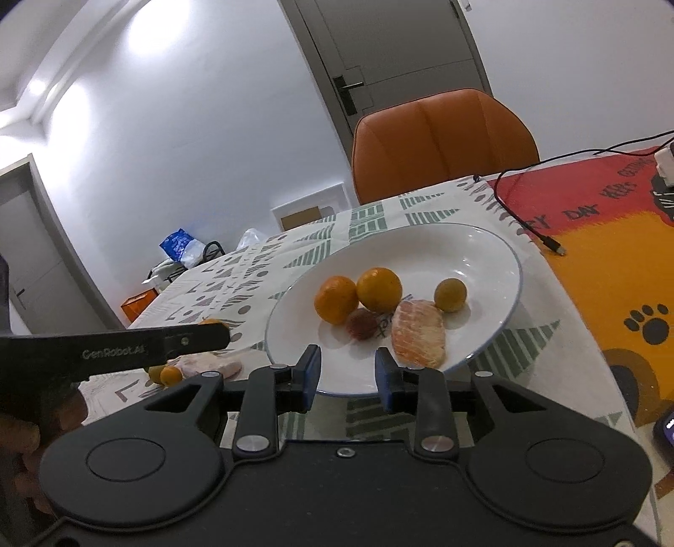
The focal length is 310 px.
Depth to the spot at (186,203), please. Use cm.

Around 189.7cm.

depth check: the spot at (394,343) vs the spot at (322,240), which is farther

The spot at (322,240).

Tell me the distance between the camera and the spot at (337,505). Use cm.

Around 4.1cm.

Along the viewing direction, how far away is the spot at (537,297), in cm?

Around 20.8cm.

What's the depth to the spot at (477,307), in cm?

Around 22.2cm.

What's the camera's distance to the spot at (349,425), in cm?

Around 19.0cm.

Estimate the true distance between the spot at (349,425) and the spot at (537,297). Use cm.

Around 16.7cm.

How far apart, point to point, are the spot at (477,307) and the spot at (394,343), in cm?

Around 7.1cm.

